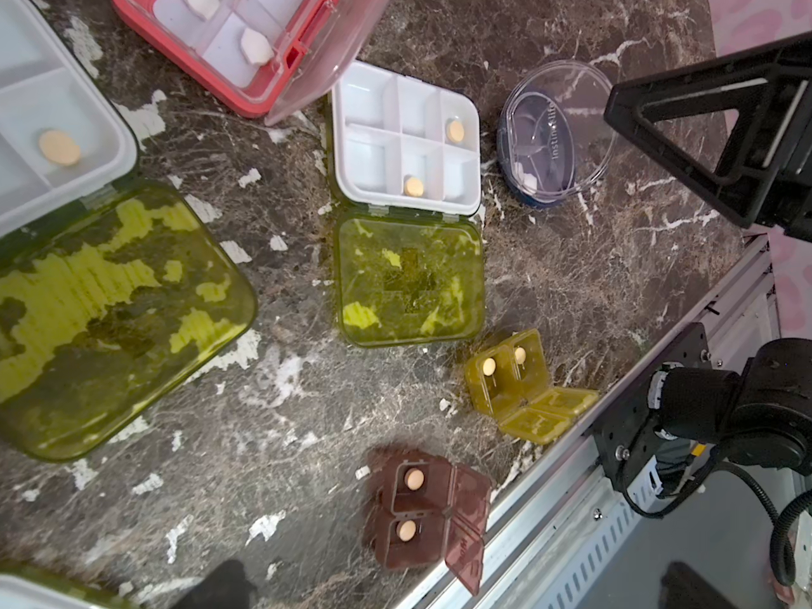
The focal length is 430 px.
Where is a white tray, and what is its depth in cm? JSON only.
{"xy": [392, 114], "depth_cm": 22.9}
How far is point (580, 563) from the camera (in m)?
0.360
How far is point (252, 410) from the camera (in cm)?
20.9
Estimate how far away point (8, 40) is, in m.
0.145
